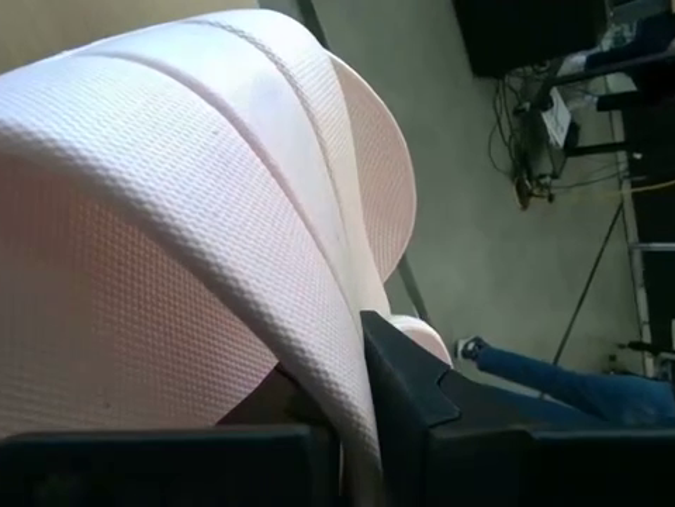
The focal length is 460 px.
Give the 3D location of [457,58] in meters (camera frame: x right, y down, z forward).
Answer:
(0.554, -0.902, 2.125)

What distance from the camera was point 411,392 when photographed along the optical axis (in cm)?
6.8

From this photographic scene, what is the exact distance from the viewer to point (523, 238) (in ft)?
8.629

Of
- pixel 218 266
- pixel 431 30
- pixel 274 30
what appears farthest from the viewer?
pixel 431 30

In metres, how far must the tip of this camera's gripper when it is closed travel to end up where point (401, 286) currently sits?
1.710

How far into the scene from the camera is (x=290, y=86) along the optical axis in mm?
105

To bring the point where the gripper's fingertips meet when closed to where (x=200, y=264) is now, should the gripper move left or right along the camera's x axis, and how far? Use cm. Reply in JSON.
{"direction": "left", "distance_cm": 2.4}

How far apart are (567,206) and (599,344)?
44.74 inches

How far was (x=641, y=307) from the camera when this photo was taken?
13.792ft

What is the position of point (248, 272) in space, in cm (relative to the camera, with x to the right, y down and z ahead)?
(-1.3, 0.3, 6.5)

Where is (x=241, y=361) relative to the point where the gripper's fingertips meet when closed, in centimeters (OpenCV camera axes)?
(-3.5, 1.5, 2.9)

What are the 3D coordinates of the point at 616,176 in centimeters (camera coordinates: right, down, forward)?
(205.5, -56.5, 343.2)

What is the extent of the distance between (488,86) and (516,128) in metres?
0.334

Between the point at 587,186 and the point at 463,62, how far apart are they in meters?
1.560

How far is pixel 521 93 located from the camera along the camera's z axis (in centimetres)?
256.0

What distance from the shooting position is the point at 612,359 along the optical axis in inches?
145.13

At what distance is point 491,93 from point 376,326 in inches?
99.98

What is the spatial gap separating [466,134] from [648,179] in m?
1.273

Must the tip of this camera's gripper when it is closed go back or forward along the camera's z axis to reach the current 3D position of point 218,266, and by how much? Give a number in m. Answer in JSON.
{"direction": "back", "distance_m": 0.047}

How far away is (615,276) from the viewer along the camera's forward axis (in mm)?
3813

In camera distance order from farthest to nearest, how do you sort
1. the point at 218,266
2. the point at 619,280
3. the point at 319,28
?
the point at 619,280
the point at 319,28
the point at 218,266

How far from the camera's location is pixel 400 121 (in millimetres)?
1795

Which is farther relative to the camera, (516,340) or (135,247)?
(516,340)

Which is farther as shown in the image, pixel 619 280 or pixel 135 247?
pixel 619 280

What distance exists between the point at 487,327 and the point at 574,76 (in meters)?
1.501

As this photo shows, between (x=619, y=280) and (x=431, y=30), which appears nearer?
(x=431, y=30)

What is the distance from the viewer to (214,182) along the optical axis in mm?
69
